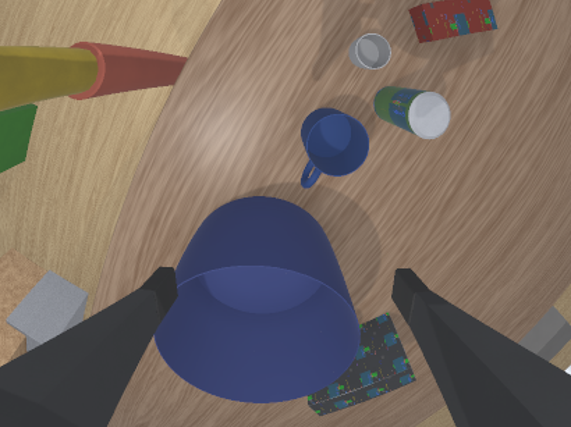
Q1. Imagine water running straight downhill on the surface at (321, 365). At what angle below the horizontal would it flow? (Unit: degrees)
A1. 90

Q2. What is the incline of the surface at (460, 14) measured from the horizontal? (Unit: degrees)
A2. 0

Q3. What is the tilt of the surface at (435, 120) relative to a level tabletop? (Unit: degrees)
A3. 0

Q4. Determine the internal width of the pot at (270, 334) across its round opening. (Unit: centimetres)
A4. 24.7

